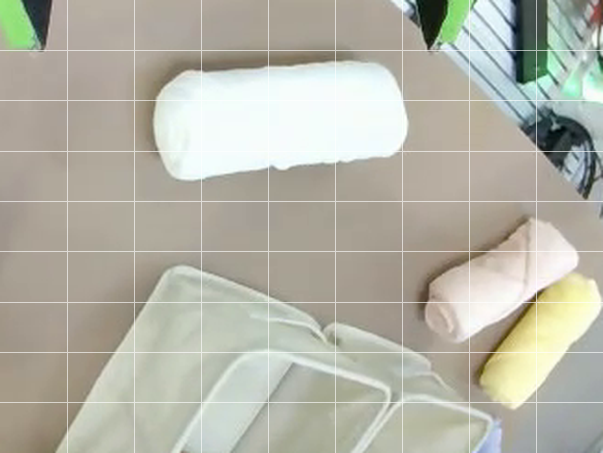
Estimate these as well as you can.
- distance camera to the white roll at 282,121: 52.3 cm
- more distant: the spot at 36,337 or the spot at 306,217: the spot at 306,217
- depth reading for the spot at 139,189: 56.9 cm
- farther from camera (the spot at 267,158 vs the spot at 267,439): the spot at 267,439
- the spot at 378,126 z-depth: 56.8 cm
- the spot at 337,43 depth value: 61.5 cm
